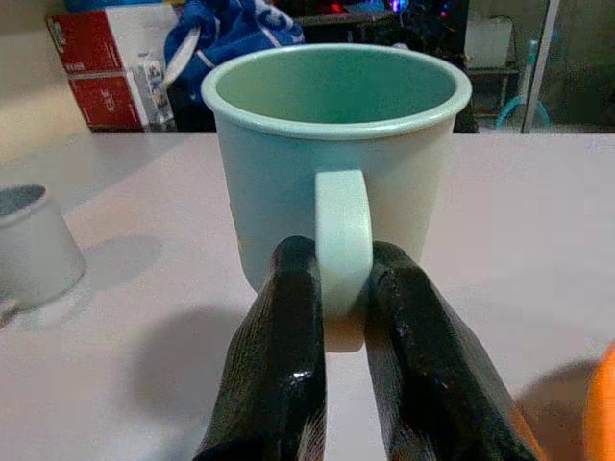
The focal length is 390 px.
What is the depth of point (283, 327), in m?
0.062
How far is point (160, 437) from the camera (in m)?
0.197
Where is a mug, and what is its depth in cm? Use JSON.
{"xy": [333, 132], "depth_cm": 9.3}
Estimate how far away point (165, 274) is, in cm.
32.2
